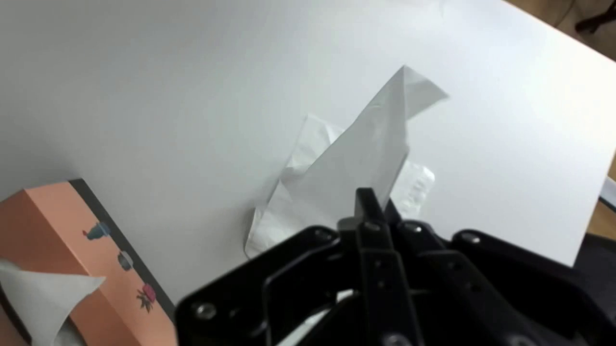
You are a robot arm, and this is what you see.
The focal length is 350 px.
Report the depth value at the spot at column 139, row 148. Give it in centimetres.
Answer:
Depth: 45.9 cm.
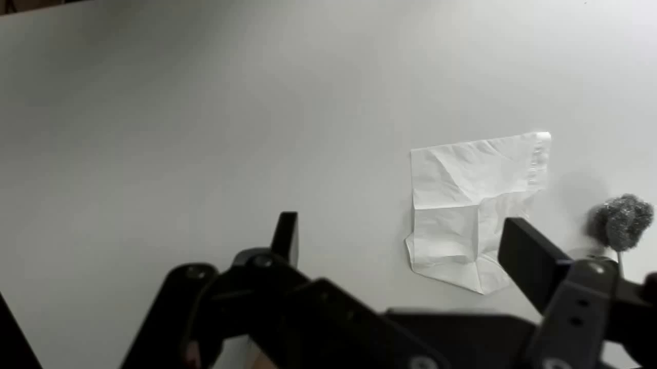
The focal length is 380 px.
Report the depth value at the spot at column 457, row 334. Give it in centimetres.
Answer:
Depth: 8.9 cm.
